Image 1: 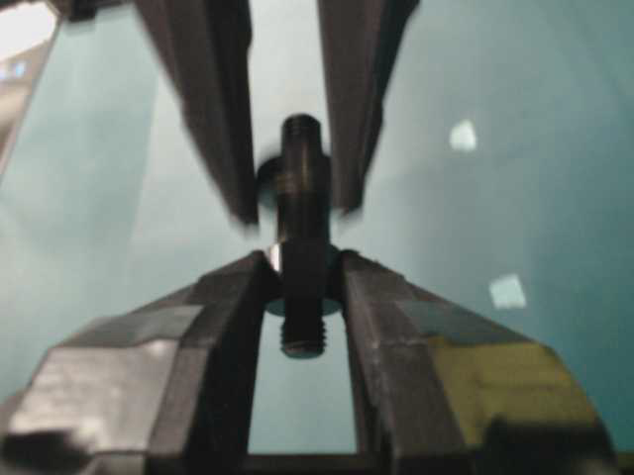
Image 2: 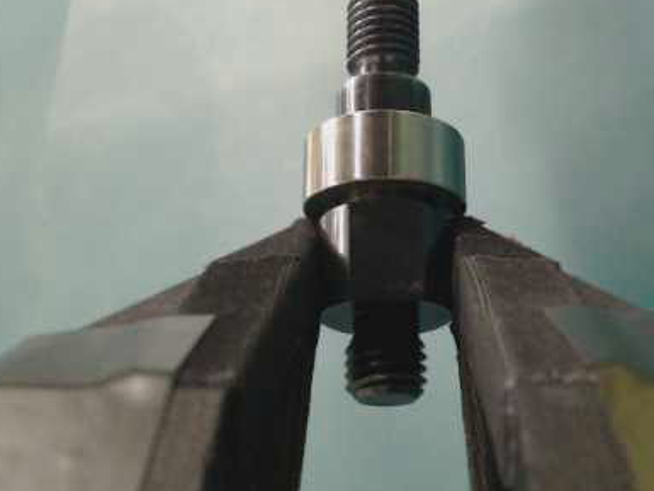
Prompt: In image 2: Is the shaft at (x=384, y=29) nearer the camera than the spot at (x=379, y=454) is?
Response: Yes

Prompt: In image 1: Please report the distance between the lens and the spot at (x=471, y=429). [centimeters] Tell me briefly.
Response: About 7.7 cm.

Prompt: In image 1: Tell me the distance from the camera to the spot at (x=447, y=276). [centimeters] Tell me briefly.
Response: Looks like 23.6 cm.

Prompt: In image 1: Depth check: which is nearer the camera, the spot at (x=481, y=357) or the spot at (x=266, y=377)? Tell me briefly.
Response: Closer: the spot at (x=481, y=357)

